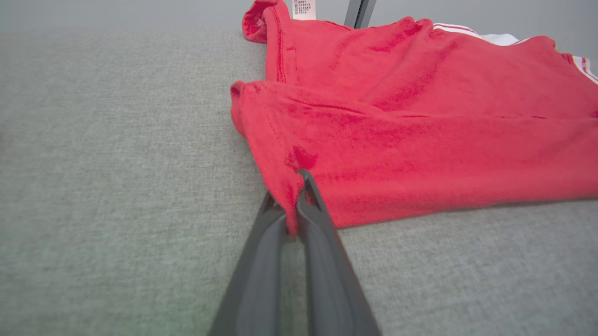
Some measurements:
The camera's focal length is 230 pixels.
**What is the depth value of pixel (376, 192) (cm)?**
About 10.6 centimetres from the camera.

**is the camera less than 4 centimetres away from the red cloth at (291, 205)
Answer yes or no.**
No.

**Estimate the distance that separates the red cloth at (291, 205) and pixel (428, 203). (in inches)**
approx 2.7 inches

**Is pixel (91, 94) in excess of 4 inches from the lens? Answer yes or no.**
Yes.

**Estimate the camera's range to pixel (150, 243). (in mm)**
Depth: 89 millimetres.

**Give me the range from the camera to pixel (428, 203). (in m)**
Depth: 0.108 metres.

